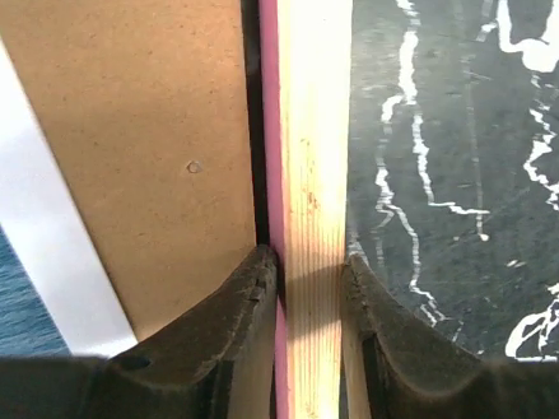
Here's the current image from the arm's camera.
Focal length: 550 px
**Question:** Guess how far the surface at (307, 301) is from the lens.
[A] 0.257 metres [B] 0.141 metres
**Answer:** B

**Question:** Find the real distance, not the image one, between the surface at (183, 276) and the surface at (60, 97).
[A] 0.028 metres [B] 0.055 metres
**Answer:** B

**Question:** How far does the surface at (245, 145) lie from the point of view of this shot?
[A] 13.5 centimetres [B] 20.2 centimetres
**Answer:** A

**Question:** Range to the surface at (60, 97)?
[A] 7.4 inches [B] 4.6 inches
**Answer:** B

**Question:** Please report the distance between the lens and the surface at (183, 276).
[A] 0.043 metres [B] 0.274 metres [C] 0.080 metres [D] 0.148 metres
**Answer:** D

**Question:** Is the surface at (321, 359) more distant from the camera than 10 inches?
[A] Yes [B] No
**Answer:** B

